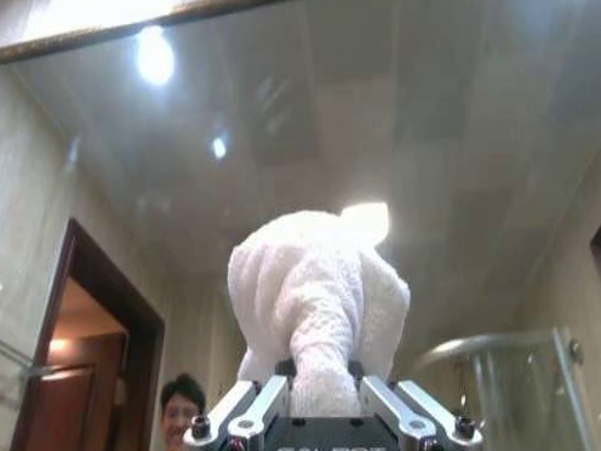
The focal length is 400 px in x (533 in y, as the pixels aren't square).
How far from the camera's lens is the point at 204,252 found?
208.6 centimetres

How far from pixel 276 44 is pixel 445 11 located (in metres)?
0.537

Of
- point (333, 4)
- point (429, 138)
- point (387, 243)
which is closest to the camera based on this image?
point (333, 4)

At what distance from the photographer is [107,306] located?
192.3 cm

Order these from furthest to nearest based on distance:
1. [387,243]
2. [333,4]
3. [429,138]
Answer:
1. [387,243]
2. [429,138]
3. [333,4]

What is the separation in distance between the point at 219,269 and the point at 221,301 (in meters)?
0.224

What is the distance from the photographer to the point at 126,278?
1.884 metres

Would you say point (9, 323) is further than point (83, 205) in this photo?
No

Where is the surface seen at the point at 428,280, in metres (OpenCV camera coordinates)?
(0.757, 0.244, 2.320)

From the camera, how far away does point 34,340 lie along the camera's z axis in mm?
1347

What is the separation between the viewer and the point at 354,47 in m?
1.321

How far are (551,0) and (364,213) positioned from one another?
946 millimetres

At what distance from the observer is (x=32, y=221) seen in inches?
54.32

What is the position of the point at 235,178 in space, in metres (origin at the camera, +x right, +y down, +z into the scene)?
(-0.281, -0.152, 1.719)

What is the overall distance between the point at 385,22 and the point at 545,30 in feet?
1.751

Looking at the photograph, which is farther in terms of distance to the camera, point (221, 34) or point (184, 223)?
point (184, 223)

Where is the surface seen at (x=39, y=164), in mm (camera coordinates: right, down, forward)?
(-950, -167, 1427)

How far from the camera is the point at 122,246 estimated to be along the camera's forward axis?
1.879 metres

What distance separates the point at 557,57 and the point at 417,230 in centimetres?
82.9

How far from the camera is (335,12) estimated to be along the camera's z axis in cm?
124.3

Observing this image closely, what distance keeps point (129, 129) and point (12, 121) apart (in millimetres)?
371

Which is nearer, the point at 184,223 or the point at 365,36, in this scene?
the point at 365,36

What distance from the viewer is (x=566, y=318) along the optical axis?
203.1cm
